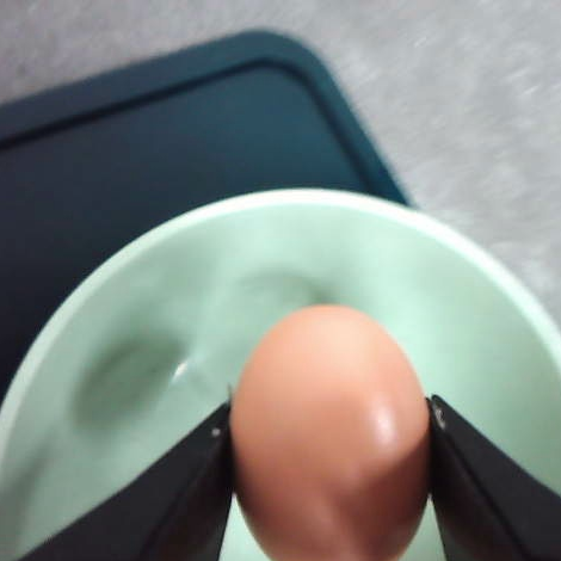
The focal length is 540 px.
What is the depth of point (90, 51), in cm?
19.4
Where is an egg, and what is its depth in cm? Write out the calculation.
Pixel: (330, 435)
Opposite edges: (233, 439), (427, 439)
Size in the image = 427 - 233 = 194 px
True size ≈ 3.8 cm
Depth = focal length * true size / size in the image = 540 * 3.8 / 194 = 10.6 cm
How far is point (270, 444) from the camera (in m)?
0.101
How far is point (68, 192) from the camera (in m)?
0.174
